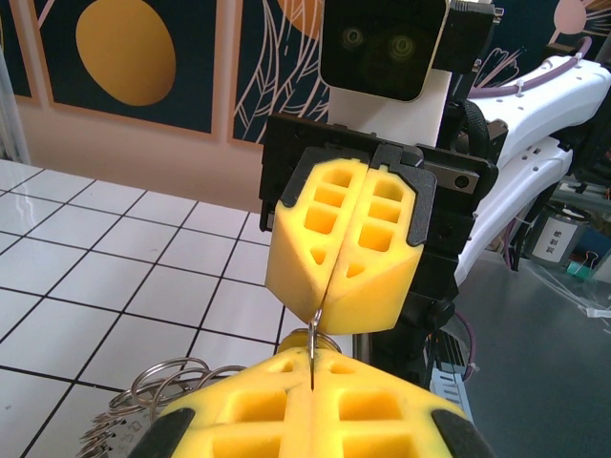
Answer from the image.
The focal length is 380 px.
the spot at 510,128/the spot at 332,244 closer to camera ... The spot at 332,244
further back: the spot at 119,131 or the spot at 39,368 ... The spot at 119,131
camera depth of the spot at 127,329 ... 45.6 cm
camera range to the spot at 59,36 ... 65.3 cm
